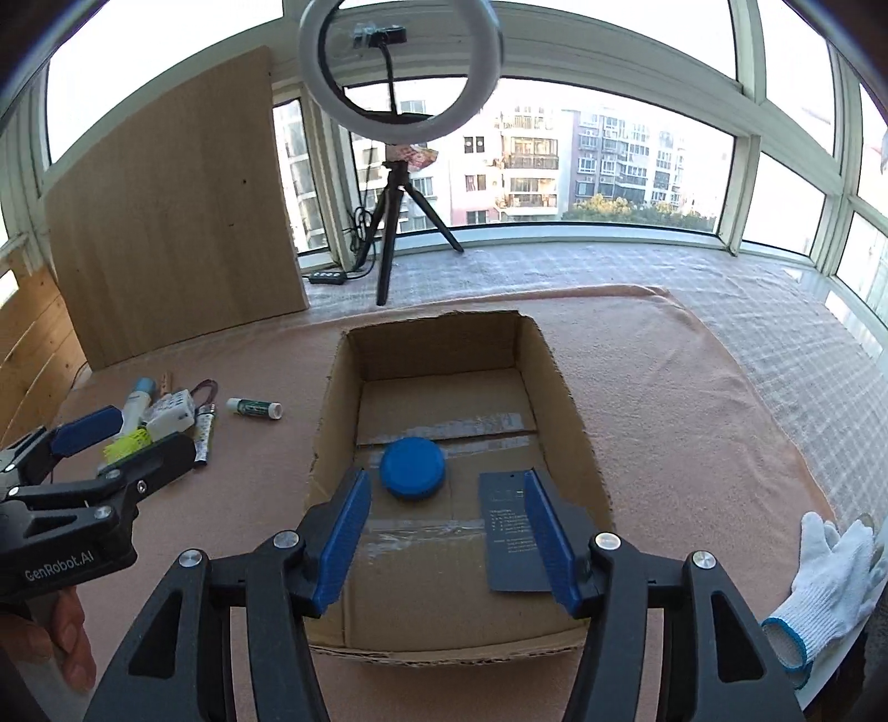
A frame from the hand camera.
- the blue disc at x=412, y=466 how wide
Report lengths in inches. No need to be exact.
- Approx. 2 inches.
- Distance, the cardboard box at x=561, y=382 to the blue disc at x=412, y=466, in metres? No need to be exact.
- Approx. 0.12 metres.
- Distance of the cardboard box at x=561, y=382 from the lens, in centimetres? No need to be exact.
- Approx. 23 centimetres.
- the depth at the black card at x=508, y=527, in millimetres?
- Approx. 219 millimetres.
